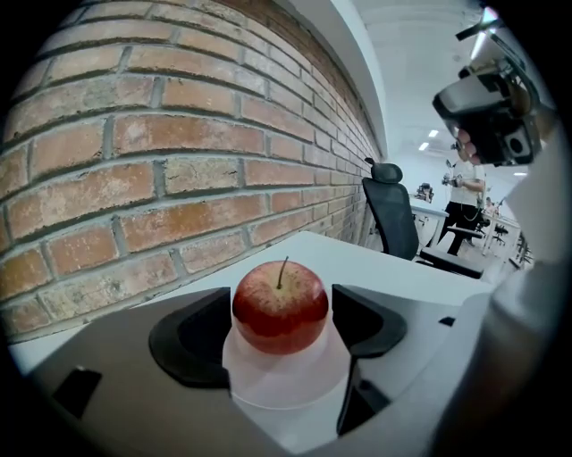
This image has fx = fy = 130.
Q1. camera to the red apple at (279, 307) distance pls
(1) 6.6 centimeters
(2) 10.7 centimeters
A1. 1

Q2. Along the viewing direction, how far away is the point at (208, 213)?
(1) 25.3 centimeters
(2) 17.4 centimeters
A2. 2

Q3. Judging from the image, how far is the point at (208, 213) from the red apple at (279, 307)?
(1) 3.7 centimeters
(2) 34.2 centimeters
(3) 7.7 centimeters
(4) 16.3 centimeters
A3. 4

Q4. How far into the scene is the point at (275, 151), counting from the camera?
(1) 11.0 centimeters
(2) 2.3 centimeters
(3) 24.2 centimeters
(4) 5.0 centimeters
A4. 3

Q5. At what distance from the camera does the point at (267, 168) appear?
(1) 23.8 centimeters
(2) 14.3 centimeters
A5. 1

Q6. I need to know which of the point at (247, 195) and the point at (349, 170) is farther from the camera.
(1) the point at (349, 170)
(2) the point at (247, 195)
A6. 1

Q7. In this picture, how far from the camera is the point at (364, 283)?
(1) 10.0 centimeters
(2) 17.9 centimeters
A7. 2

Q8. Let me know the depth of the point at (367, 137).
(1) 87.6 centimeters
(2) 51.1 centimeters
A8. 1

